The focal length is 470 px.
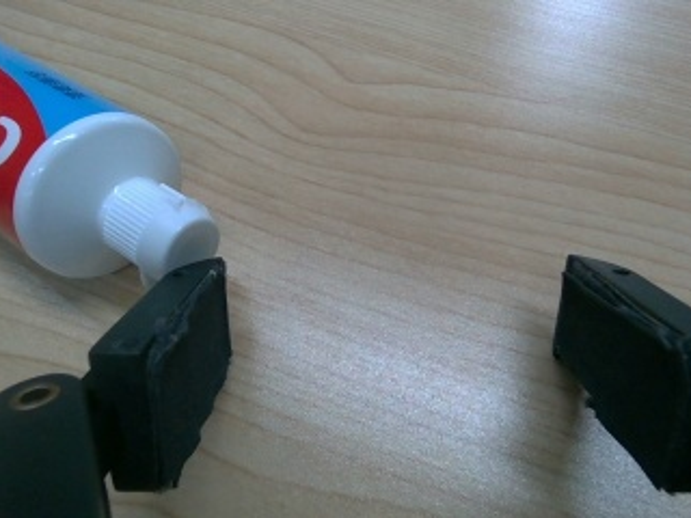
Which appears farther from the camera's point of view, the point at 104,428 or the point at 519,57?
the point at 519,57

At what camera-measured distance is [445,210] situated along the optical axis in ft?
0.413

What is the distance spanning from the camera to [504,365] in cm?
10.5

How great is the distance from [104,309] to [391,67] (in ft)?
0.367

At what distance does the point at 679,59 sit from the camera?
0.152 meters

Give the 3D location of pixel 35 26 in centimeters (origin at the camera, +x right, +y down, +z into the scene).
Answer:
(-11.1, -8.3, 16.8)

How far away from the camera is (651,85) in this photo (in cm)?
14.6

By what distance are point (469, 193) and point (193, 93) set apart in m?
0.092

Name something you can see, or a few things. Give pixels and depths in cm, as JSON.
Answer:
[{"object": "toothpaste", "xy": [11, 141], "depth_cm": 9.1}]

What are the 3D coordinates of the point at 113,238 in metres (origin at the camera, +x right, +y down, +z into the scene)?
(-0.047, -0.004, 0.095)

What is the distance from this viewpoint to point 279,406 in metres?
0.102

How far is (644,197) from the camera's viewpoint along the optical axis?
126mm

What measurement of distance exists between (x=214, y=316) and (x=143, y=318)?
0.017 metres

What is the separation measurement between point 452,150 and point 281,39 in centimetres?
7.3

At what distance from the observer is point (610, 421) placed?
7.5 centimetres

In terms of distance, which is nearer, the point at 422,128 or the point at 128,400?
the point at 128,400

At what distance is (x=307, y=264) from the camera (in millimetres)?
119

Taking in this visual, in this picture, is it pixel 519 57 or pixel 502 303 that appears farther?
pixel 519 57
